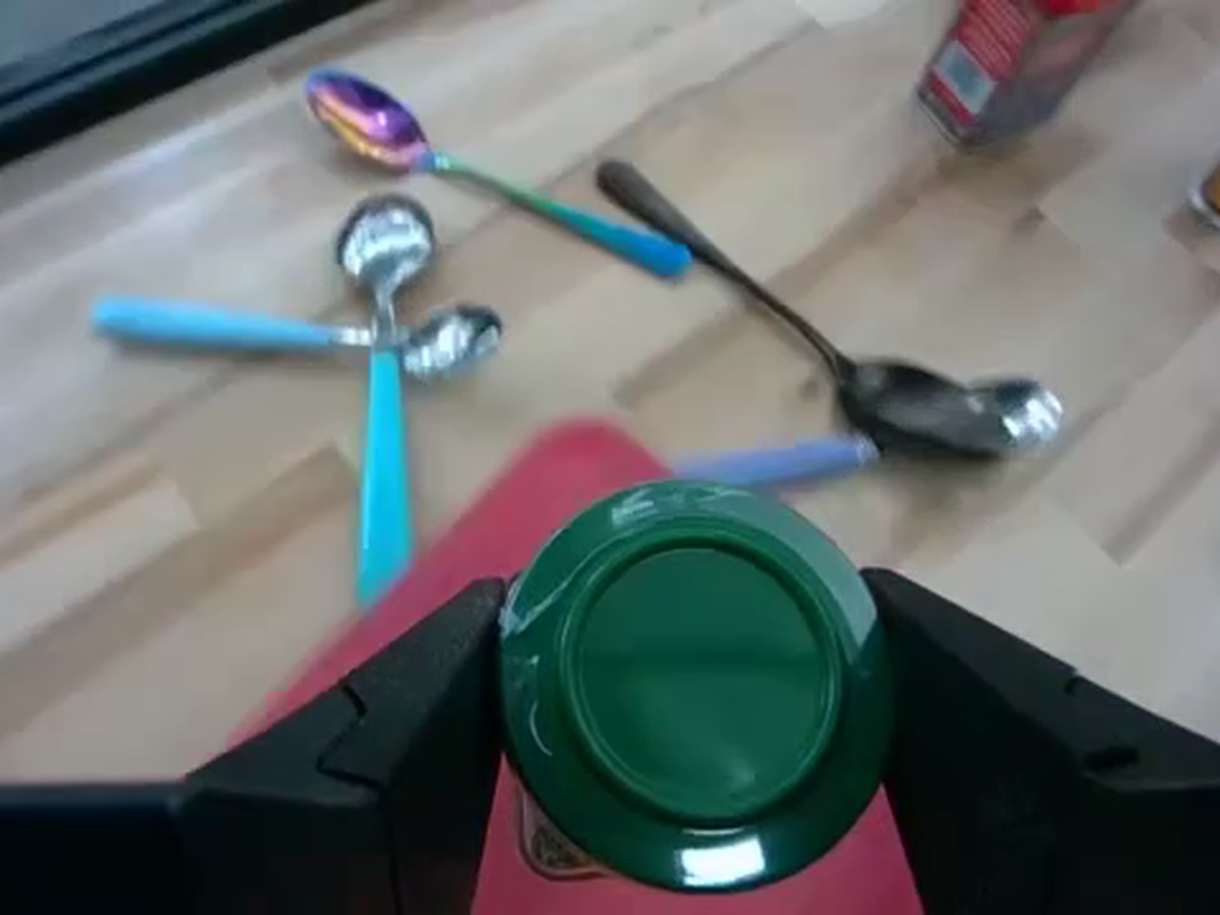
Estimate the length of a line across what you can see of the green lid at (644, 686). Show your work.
Real size ≈ 4.2 cm
Endpoints: (501, 686), (888, 686)
Apparent size = 888 - 501 = 387 px
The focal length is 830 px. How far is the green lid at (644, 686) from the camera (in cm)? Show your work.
Distance from the camera = focal length × real size / apparent size = 830 × 4.2 / 387 = 9.0 cm
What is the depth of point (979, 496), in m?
0.318
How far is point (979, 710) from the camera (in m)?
0.072
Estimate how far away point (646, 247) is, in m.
0.344
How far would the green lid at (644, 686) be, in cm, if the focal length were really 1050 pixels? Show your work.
Distance from the camera = focal length × real size / apparent size = 1050 × 4.2 / 387 = 11.4 cm
